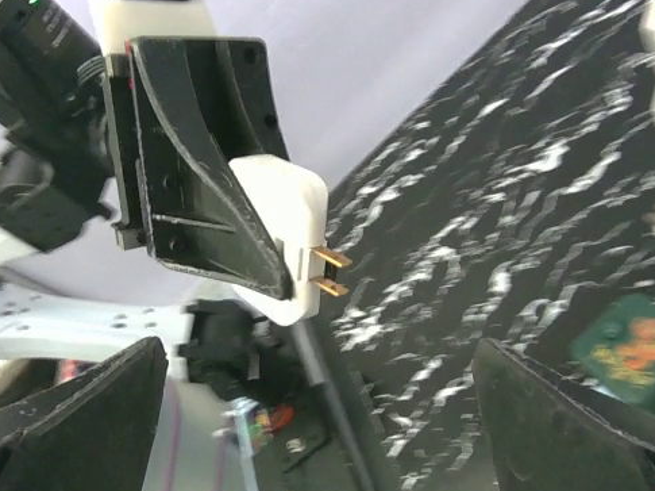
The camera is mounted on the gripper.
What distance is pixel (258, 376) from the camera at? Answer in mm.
I'd estimate 537 mm.
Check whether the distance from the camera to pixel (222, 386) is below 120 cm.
yes
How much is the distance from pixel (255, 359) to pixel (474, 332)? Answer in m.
Roughly 0.218 m.
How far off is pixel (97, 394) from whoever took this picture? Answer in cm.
It's 10.2 cm away.
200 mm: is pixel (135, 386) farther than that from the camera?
no
